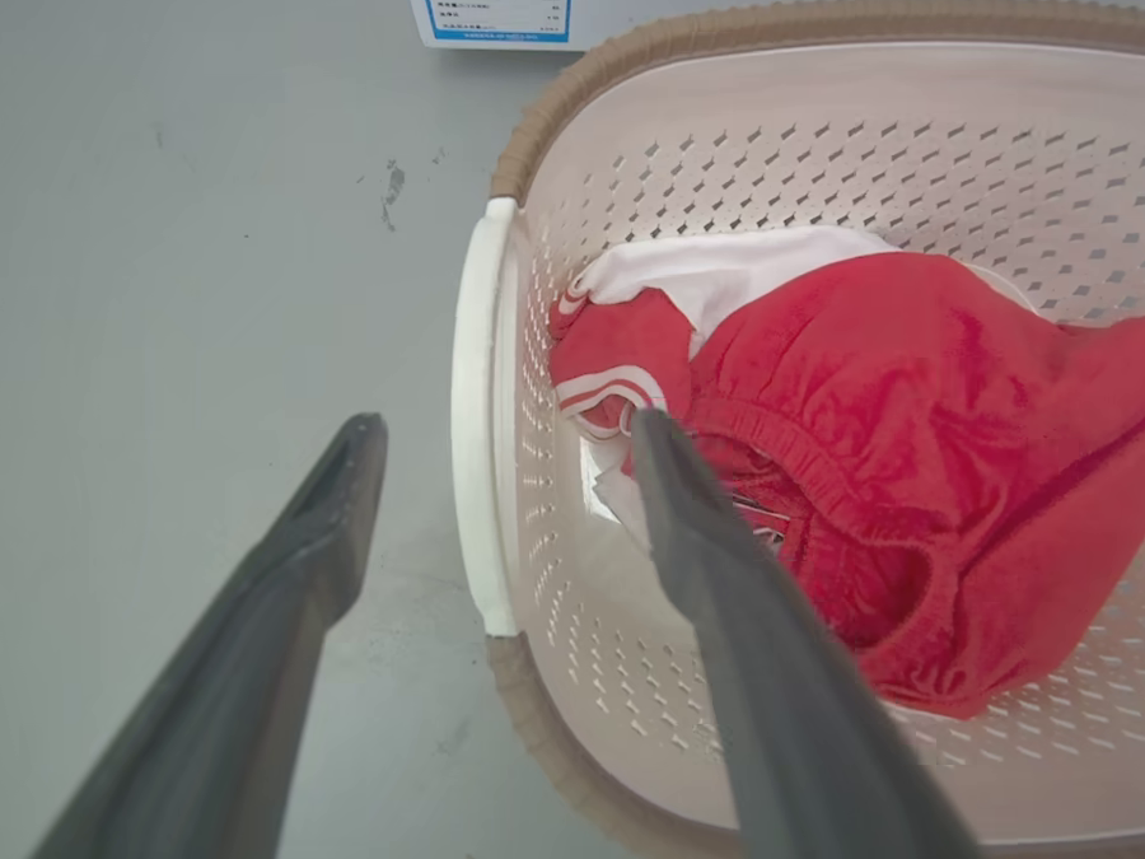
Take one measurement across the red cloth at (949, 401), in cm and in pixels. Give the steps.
True size ≈ 17.6 cm
Edges: (846, 262), (1101, 605)
Apparent size = √((1101 − 846)² + (605 − 262)²) = 427 px
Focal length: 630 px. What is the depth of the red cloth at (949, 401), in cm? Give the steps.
Depth = focal length × true size / apparent size = 630 × 17.6 / 427 = 26.0 cm
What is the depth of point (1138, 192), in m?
0.233
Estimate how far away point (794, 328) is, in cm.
27.3
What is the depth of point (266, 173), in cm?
37.8
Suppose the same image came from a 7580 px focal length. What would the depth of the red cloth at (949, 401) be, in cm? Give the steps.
Depth = focal length × true size / apparent size = 7580 × 17.6 / 427 = 312.4 cm
